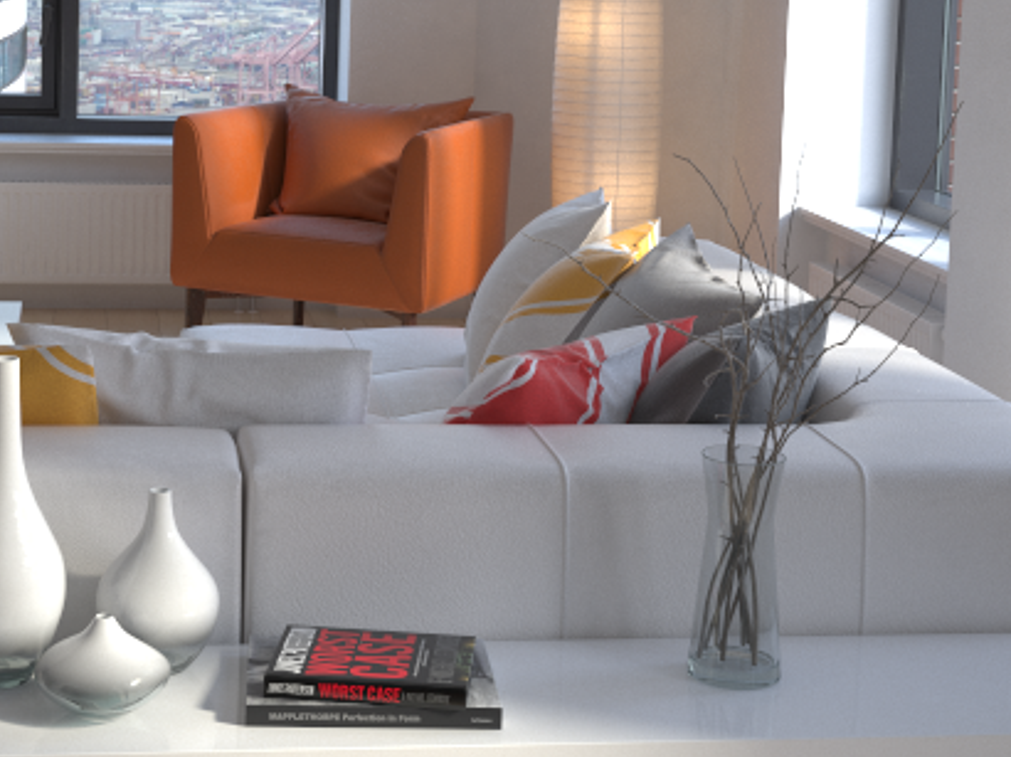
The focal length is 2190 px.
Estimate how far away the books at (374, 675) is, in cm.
267.3
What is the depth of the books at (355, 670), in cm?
264.7
